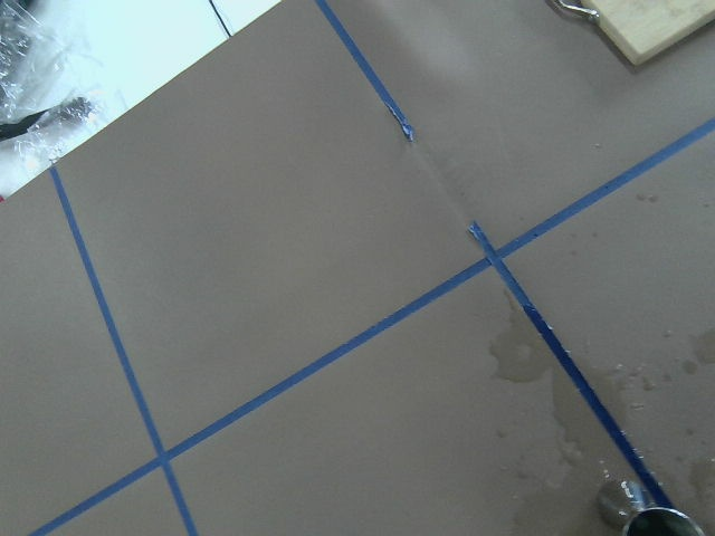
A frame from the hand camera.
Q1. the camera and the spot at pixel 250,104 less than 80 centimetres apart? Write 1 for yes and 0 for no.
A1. 1

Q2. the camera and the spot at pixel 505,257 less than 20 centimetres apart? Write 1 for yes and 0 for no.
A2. 0

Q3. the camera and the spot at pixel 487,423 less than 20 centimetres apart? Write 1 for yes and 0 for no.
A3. 0

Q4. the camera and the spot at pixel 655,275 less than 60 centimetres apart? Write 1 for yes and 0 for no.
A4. 1

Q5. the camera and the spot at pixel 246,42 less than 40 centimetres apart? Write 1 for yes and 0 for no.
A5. 0

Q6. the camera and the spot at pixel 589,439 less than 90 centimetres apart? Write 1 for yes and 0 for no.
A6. 1

